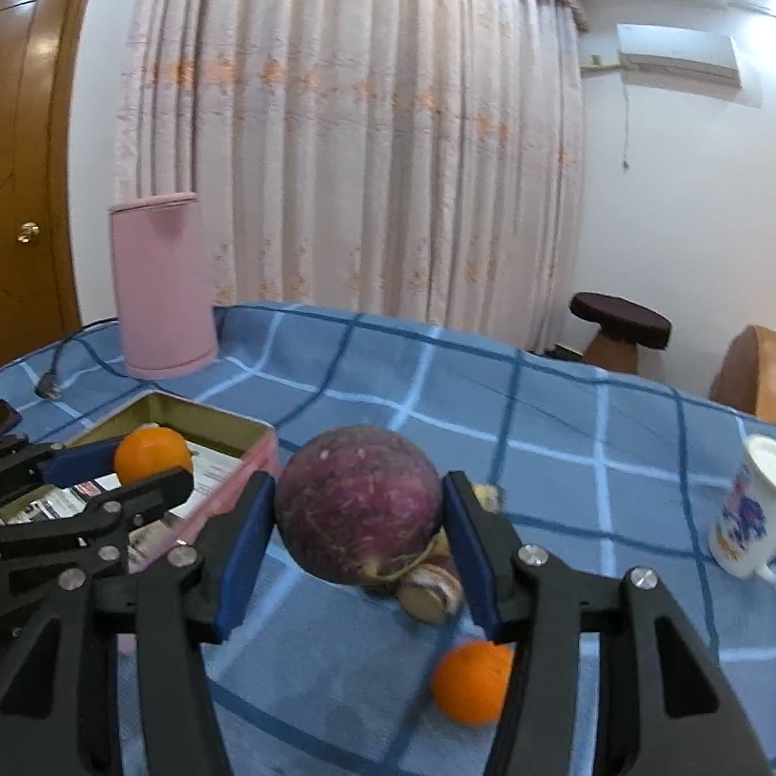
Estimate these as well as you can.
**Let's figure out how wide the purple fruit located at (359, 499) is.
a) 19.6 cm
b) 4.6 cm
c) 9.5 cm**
b) 4.6 cm

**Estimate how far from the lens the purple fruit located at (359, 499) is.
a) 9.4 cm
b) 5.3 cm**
a) 9.4 cm

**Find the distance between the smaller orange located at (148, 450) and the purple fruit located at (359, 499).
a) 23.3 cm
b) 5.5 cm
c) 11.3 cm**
c) 11.3 cm

